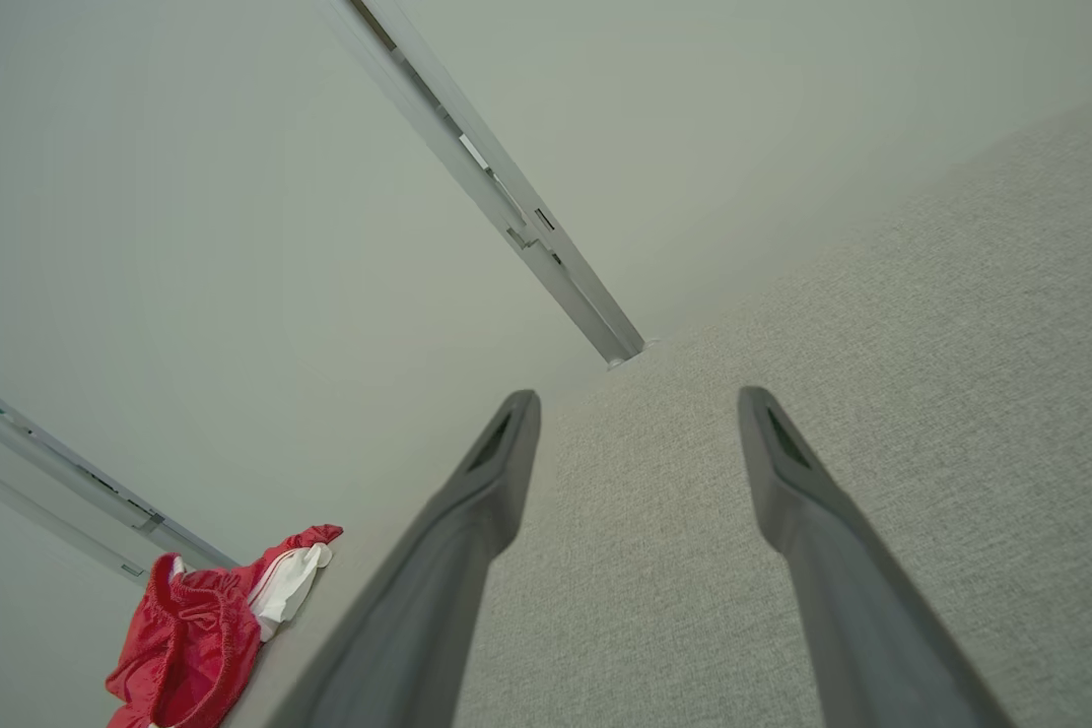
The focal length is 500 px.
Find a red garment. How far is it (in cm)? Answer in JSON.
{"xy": [177, 681], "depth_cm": 42.5}
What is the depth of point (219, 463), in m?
0.95
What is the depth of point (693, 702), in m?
0.20
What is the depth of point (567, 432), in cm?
44.0
